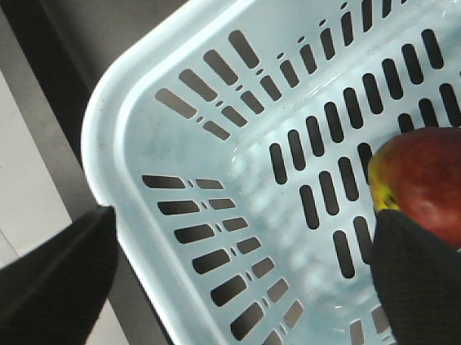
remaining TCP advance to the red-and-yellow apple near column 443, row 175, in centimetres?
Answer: 10.2 cm
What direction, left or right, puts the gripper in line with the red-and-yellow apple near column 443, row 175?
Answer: right
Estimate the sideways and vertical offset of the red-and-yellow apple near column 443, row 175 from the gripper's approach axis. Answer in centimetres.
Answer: 10.8 cm right and 3.1 cm down
